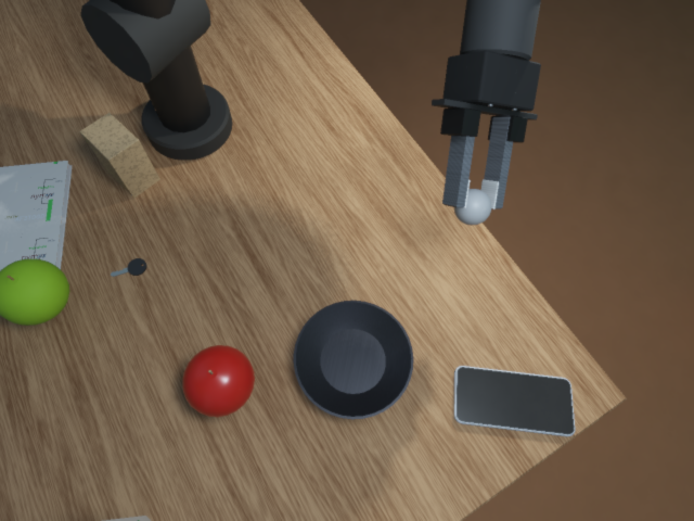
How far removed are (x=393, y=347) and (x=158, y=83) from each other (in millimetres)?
467

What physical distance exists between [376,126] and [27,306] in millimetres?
555

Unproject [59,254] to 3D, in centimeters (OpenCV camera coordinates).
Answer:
(-40.1, -0.8, 67.8)

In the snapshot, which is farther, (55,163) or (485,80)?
(55,163)

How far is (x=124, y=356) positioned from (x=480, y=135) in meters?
1.71

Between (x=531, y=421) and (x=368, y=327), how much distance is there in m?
0.23

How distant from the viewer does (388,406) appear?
1.912 ft

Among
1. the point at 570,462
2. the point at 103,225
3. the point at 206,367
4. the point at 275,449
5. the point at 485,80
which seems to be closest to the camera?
the point at 485,80

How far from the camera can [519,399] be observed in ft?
1.99

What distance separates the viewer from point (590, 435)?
1.48m

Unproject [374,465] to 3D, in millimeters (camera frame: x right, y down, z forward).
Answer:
(33, 242, 576)

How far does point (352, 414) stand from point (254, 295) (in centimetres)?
20.8

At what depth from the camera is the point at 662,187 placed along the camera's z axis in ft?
6.20

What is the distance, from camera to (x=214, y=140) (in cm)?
74.3

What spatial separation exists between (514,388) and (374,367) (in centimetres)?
17.7

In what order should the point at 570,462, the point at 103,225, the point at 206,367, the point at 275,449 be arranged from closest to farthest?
the point at 206,367
the point at 275,449
the point at 103,225
the point at 570,462

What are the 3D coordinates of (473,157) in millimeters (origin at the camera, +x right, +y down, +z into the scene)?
(500, -405, 1926)

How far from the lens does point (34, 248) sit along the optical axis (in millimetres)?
672

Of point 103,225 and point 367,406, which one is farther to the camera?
point 103,225

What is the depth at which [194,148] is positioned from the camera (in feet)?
2.40

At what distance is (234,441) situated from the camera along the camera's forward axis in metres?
0.58

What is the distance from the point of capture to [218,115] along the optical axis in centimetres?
75.4

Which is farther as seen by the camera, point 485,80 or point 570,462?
point 570,462
